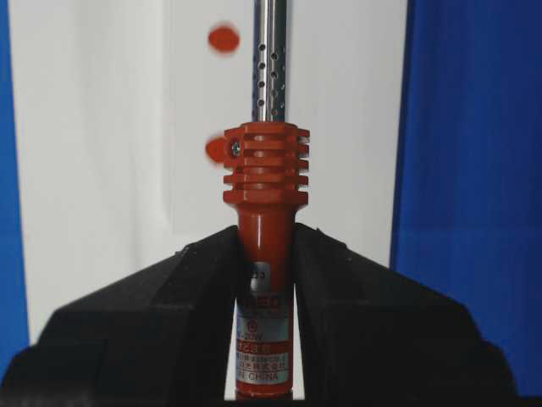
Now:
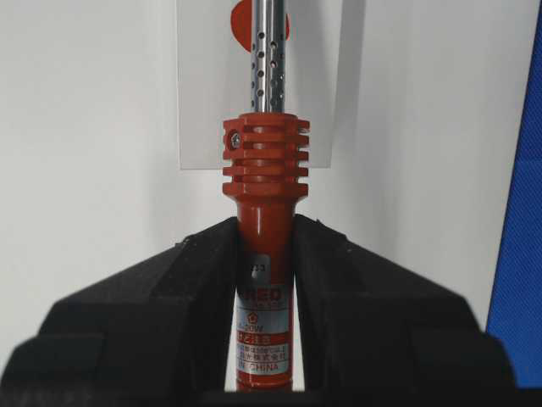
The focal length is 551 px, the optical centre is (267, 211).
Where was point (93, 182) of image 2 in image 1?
[112, 222]
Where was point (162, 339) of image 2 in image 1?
on the gripper
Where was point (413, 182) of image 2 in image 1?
[326, 222]
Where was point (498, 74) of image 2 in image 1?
[378, 151]
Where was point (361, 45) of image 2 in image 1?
hidden
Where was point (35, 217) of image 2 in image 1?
[72, 246]
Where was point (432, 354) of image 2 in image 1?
on the gripper
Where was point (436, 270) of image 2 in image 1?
hidden
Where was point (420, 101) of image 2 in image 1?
[327, 168]
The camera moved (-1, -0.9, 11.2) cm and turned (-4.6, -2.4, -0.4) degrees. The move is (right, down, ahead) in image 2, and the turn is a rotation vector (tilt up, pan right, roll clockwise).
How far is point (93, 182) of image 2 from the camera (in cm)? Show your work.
Same point in image 1: (112, 222)
Lens distortion: small
Without the rotation = (112, 222) rotated by (4.6, 2.4, 0.4) degrees = (136, 177)
Parallax in x = 136 - 93 = 43 px
Pixels from centre = 136 - 267 = -131 px
Depth = (focal length * move right - pixels from centre * move ahead) / parallax = (551 * (-1) - (-131) * 11.2) / 43 = (-551 - (-1467.2)) / 43 = 916.2 / 43 = 21.3 cm
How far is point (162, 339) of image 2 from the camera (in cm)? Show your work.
Same point in image 1: it moves with the camera, so can't triangulate
Depth by eye ≈ 7.5 cm
